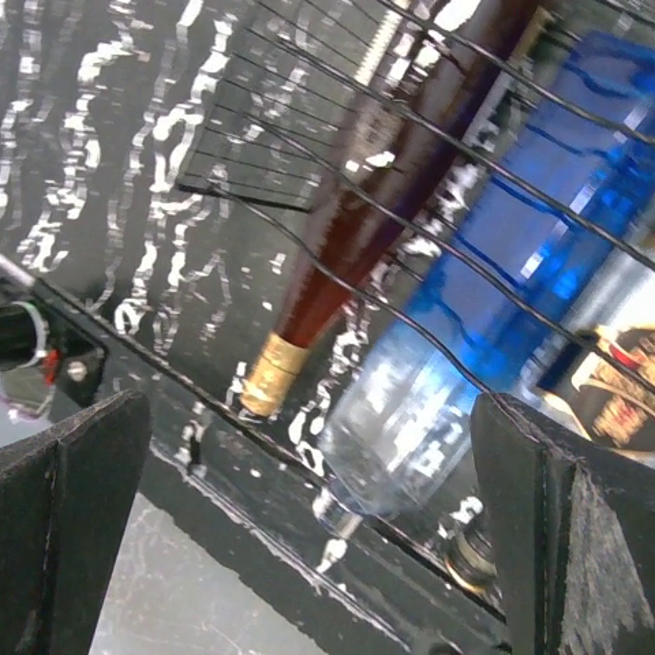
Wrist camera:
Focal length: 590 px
Query: Splitting the image down the middle and listing items per half, on which half's list, left or right, does the dark bottle at (x=435, y=75) appear?
Result: right
Query: A hand reaching in from which edge of the photo is less likely to knock the dark bottle at (x=435, y=75), right or left?
Result: left
